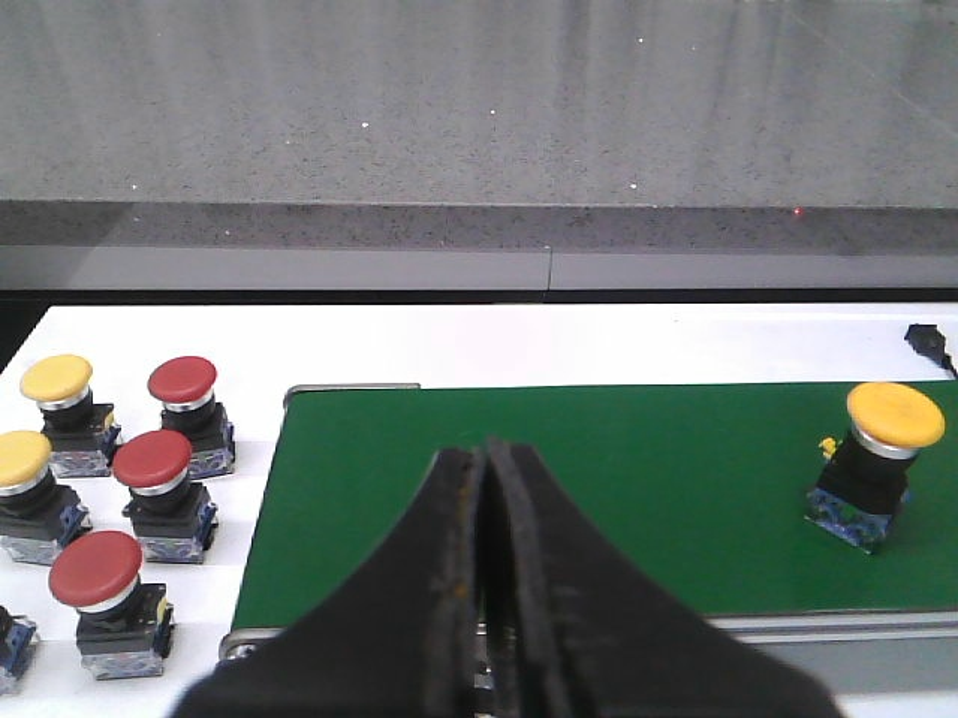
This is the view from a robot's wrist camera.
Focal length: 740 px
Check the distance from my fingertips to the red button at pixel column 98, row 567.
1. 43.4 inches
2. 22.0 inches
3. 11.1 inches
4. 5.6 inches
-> 3
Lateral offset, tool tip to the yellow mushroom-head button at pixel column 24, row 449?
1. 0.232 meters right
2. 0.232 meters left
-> 2
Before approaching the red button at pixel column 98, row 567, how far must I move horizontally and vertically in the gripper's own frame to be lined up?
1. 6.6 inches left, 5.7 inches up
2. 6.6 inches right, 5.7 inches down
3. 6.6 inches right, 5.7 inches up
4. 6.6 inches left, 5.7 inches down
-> 4
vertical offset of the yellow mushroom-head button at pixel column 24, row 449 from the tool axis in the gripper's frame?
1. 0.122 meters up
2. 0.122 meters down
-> 2
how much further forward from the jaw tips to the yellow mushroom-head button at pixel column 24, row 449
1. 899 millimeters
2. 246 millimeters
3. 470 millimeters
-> 2
